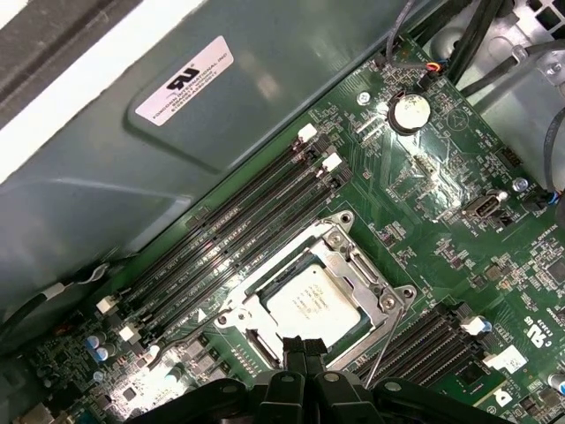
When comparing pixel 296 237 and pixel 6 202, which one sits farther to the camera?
pixel 296 237

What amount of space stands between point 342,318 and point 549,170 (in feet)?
0.406

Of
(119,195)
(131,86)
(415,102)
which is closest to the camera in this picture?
(131,86)

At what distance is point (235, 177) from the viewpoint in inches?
8.08

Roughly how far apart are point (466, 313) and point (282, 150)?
132 millimetres

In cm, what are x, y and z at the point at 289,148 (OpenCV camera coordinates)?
(0.4, -3.9, 19.9)

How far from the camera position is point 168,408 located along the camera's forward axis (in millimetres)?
92

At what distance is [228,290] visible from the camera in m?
0.206

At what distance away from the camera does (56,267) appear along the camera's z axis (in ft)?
0.490

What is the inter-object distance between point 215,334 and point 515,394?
175mm

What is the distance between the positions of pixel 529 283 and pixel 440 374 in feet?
0.236

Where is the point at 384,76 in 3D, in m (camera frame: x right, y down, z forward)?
(0.059, -0.081, 0.200)

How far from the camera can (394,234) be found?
0.200 m

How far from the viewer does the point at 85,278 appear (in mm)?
185

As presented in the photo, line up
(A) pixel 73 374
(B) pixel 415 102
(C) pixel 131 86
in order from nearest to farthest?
(C) pixel 131 86
(B) pixel 415 102
(A) pixel 73 374

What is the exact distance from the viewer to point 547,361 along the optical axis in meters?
0.195

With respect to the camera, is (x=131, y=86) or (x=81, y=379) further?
(x=81, y=379)

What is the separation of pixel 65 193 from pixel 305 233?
0.127 metres

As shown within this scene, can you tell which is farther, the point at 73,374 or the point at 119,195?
the point at 73,374

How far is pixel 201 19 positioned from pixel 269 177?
12.6 centimetres

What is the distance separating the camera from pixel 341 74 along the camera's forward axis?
0.640 ft

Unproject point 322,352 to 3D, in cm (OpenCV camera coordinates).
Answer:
(1.6, 5.4, 13.8)

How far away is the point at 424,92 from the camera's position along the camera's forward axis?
0.651 ft
